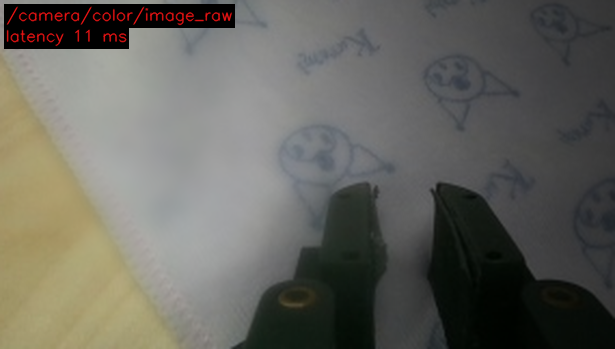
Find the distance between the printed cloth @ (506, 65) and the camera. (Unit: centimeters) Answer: Around 15 centimeters.
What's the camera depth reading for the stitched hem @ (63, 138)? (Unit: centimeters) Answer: Around 11 centimeters.
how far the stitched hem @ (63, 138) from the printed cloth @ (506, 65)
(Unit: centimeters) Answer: Around 13 centimeters.
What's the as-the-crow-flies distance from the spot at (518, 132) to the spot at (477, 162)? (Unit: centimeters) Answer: Around 2 centimeters.
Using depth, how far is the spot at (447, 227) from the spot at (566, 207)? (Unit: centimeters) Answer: Around 5 centimeters.
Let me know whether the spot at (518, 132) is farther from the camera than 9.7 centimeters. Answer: Yep.
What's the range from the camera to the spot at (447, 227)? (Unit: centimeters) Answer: Around 8 centimeters.
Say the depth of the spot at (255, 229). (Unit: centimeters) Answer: Around 10 centimeters.
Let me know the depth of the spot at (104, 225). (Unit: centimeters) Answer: Around 10 centimeters.
